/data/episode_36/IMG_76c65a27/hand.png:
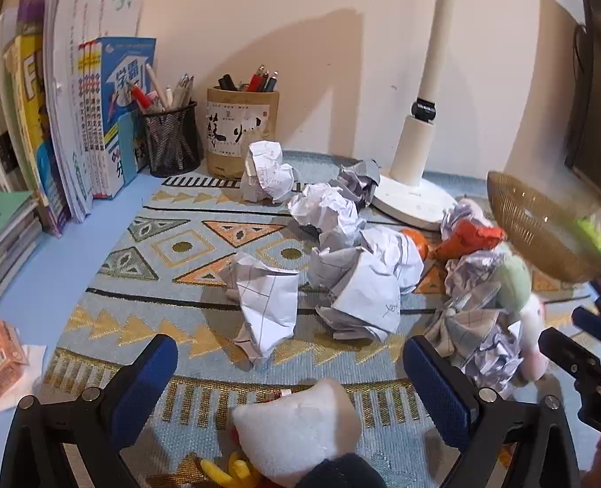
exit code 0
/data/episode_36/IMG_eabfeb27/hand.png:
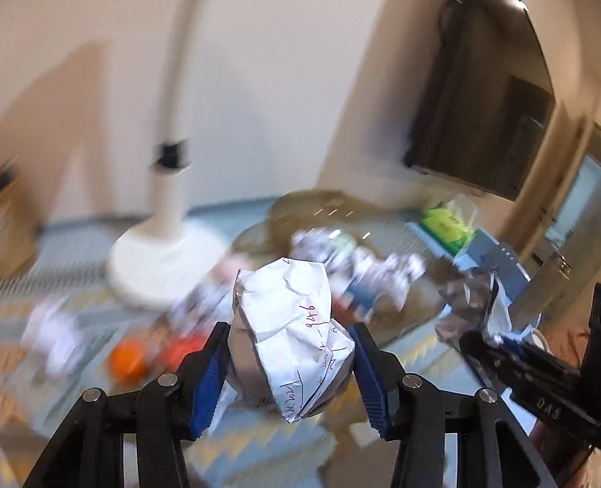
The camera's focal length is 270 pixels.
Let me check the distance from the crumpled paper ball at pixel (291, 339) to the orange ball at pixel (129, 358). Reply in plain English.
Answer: Just about 0.181 m.
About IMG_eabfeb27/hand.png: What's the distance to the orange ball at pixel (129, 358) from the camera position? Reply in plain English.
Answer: Maybe 0.180 m.
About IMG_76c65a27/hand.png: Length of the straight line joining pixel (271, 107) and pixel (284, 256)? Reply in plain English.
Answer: The distance is about 0.200 m.
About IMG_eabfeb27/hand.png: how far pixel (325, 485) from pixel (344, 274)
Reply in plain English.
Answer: Somewhere around 0.241 m.
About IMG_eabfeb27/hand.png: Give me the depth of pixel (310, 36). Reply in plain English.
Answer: Estimated at 0.303 m.
